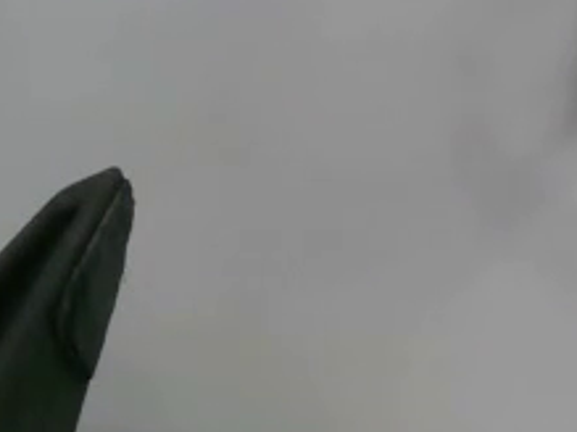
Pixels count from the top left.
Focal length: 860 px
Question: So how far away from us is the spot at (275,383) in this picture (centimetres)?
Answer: 39.1

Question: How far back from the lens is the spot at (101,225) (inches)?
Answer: 4.6

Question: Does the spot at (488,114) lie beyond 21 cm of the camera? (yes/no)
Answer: yes

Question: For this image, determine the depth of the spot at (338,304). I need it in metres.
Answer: 0.351

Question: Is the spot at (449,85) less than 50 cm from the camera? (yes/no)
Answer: yes

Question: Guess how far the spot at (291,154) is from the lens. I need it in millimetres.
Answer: 313

